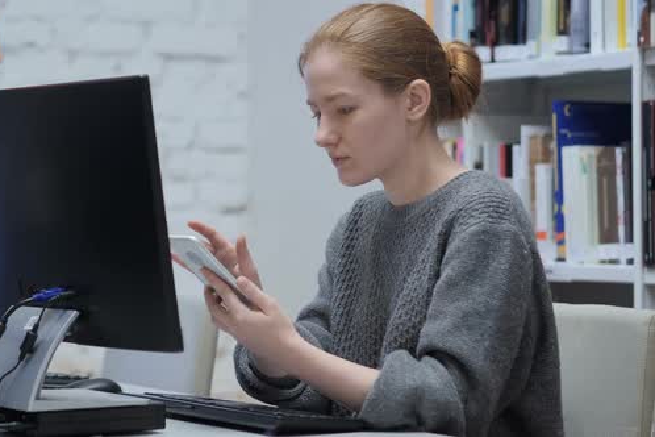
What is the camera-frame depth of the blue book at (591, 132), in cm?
432.1
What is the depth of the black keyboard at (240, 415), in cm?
300.5
